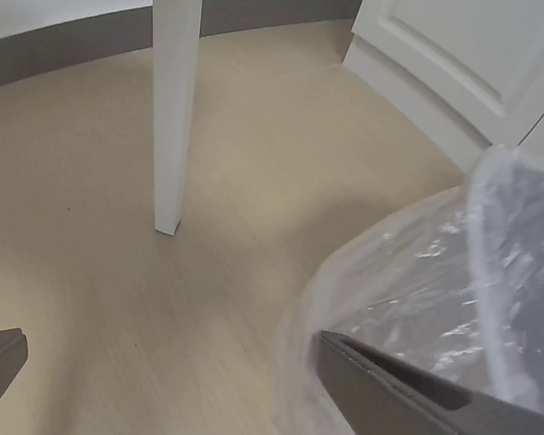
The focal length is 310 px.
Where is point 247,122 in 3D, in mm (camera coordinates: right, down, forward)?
(-36, -156, 505)

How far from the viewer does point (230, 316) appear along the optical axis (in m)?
0.332

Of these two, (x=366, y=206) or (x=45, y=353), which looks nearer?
(x=45, y=353)

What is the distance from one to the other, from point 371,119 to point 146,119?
1.410ft

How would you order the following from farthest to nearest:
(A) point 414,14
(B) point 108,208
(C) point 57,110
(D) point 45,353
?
(A) point 414,14 → (C) point 57,110 → (B) point 108,208 → (D) point 45,353

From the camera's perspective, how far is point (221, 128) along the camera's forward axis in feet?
1.575

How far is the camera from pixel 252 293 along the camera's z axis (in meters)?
0.354

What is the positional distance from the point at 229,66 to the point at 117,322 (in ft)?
1.701

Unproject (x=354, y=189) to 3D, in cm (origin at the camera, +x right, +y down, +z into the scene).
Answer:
(12.6, -4.0, 49.3)

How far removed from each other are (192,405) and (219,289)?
0.124 m

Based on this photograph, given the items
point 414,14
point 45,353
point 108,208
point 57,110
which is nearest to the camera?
point 45,353

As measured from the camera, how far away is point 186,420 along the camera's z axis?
26.4 centimetres

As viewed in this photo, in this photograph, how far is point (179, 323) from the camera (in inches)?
12.18

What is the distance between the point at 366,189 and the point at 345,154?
0.072 meters

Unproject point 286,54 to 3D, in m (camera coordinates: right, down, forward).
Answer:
(0.050, -0.366, 0.672)

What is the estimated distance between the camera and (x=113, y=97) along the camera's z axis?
0.454 metres

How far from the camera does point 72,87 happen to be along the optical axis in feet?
1.444

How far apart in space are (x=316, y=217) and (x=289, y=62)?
39.6cm

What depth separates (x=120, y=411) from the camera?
0.246 metres

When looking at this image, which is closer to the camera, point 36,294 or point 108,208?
point 36,294

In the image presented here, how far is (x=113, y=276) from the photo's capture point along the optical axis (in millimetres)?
309

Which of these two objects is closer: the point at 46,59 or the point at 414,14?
the point at 46,59

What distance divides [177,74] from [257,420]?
313 mm
